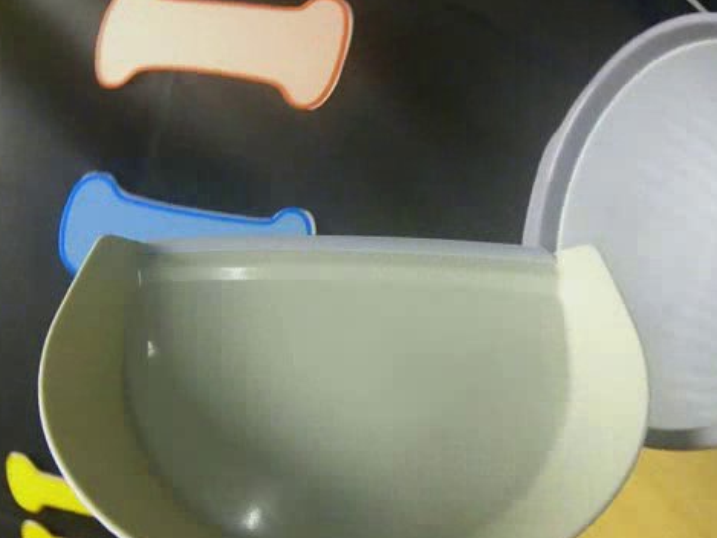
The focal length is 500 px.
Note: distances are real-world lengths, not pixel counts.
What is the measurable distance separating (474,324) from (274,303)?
63mm

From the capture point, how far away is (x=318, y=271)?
156mm

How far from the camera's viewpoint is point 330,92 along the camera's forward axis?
1.698 ft

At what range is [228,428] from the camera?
0.134 meters

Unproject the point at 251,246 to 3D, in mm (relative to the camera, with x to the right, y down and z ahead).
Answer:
(-35, -9, 159)

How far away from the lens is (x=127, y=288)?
15.8 centimetres

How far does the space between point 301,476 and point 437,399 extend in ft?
0.155

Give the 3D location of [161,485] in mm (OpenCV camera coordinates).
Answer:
(-59, 70, 122)

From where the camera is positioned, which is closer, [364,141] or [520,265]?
[520,265]

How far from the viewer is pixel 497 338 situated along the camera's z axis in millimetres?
143

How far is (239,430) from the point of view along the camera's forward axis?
0.134 m

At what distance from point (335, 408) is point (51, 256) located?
509 mm

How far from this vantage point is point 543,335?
14.3 centimetres

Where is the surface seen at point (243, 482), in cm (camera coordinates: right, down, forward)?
(-3.4, 6.9, 12.6)

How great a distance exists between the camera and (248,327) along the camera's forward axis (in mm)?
149

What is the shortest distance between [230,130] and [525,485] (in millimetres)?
503

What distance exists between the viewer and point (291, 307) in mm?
151

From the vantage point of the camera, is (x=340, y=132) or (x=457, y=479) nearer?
(x=457, y=479)

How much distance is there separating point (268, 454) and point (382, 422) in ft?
0.116

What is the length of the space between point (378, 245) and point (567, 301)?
2.53 inches

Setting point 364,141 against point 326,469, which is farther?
point 364,141
